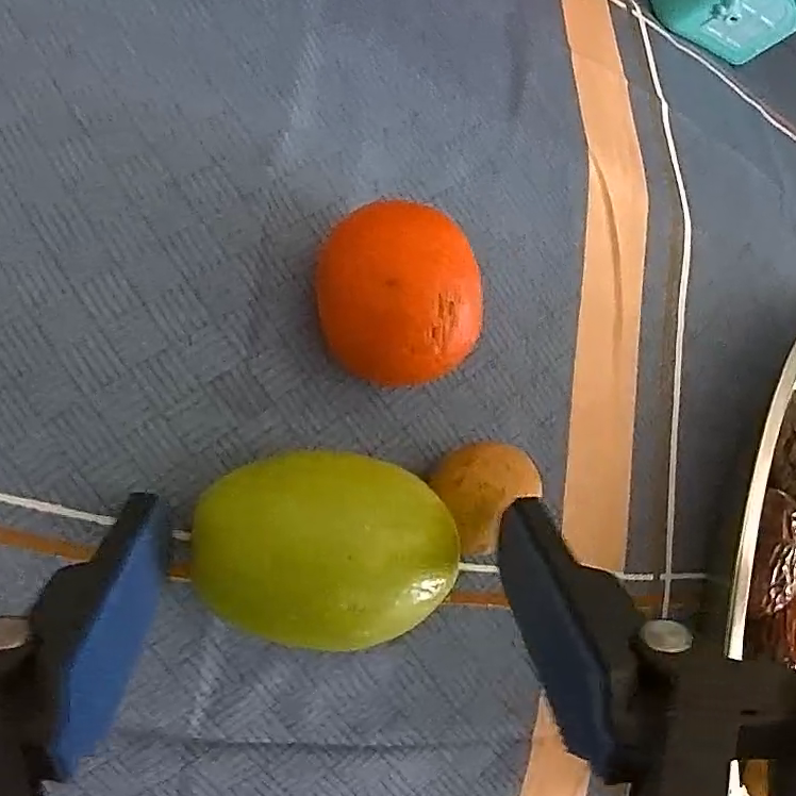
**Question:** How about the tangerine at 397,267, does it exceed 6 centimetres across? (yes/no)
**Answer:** no

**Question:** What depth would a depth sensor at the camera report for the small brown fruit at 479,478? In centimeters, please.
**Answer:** 13.2

